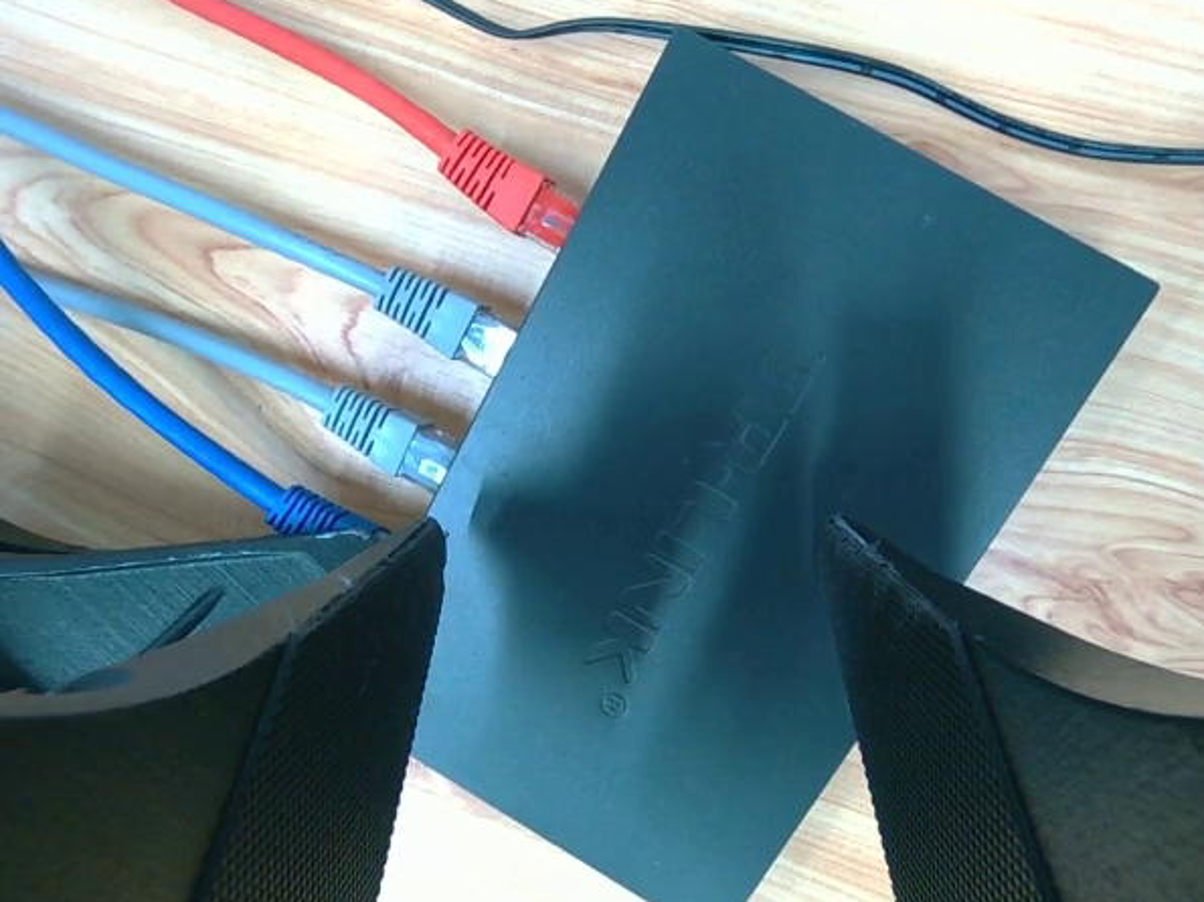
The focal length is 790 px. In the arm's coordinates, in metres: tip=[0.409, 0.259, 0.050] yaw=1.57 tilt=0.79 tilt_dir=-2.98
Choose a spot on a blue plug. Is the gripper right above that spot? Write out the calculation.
Blue plug: at (314, 508)
Where the gripper would land: (637, 538)
Offset right in the image ≈ -0.077 m
Offset up in the image ≈ 0.001 m
Image right, in the arm's axes = (cos(yaw), sin(yaw)) = (cos(1.57), sin(1.57)) = (0.001, 1.000)
Image up, in the arm's axes = (-sin(yaw), cos(yaw)) = (-1.000, 0.001)
Move = offset right × image right + offset up × image up = -0.077 × (0.001, 1.000) + 0.001 × (-1.000, 0.001) = (-0.001, -0.077) m
Goal = tip + move = (0.409, 0.259) + (-0.001, -0.077) = (0.408, 0.182) m
Length of the move = √((-0.001)² + (-0.077)²) = 0.077 m
Lined up (within 0.02 m)? 0.077 ≥ 0.02, so no
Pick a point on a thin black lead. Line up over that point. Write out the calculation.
Thin black lead: at (911, 87)
Where the gripper would land: (637, 538)
Offset right in the image ≈ 0.053 m
Offset up in the image ≈ 0.090 m
Image right, in the arm's axes = (cos(yaw), sin(yaw)) = (cos(1.57), sin(1.57)) = (0.001, 1.000)
Image up, in the arm's axes = (-sin(yaw), cos(yaw)) = (-1.000, 0.001)
Move = offset right × image right + offset up × image up = 0.053 × (0.001, 1.000) + 0.090 × (-1.000, 0.001) = (-0.090, 0.053) m
Goal = tip + move = (0.409, 0.259) + (-0.090, 0.053) = (0.319, 0.312) m
Length of the move = √((-0.090)² + 0.053²) = 0.104 m
Lined up before moving (within 0.02 m)? 0.104 ≥ 0.02, so no
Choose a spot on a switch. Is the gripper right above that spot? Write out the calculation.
Switch: at (810, 361)
Where the gripper would land: (637, 538)
Offset right in the image ≈ 0.033 m
Offset up in the image ≈ 0.034 m
Image right, in the arm's axes = (cos(yaw), sin(yaw)) = (cos(1.57), sin(1.57)) = (0.001, 1.000)
Image up, in the arm's axes = (-sin(yaw), cos(yaw)) = (-1.000, 0.001)
Move = offset right × image right + offset up × image up = 0.033 × (0.001, 1.000) + 0.034 × (-1.000, 0.001) = (-0.034, 0.033) m
Goal = tip + move = (0.409, 0.259) + (-0.034, 0.033) = (0.375, 0.292) m
Length of the move = √((-0.034)² + 0.033²) = 0.047 m
Lined up (within 0.02 m)? 0.047 ≥ 0.02, so no
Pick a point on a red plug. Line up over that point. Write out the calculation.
Red plug: at (506, 178)
Where the gripper would land: (637, 538)
Offset right in the image ≈ -0.028 m
Offset up in the image ≈ 0.071 m
Image right, in the arm's axes = (cos(yaw), sin(yaw)) = (cos(1.57), sin(1.57)) = (0.001, 1.000)
Image up, in the arm's axes = (-sin(yaw), cos(yaw)) = (-1.000, 0.001)
Move = offset right × image right + offset up × image up = -0.028 × (0.001, 1.000) + 0.071 × (-1.000, 0.001) = (-0.071, -0.028) m
Goal = tip + move = (0.409, 0.259) + (-0.071, -0.028) = (0.338, 0.231) m
Length of the move = √((-0.071)² + (-0.028)²) = 0.076 m
Lined up before moving (within 0.02 m)? 0.076 ≥ 0.02, so no
